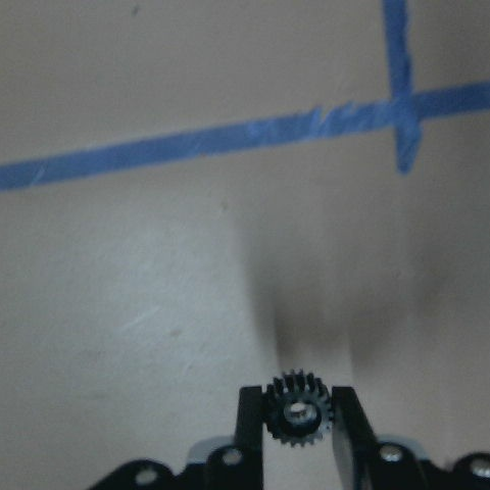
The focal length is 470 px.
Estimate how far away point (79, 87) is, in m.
0.18
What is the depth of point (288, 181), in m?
0.18
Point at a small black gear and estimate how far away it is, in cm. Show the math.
Pixel: (297, 398)
Opposite edges: (298, 372), (298, 443)
Size in the image = 443 - 372 = 71 px
True size ≈ 2.2 cm
Distance from the camera = focal length * true size / size in the image = 470 * 2.2 / 71 = 14.6 cm
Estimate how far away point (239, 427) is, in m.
0.13
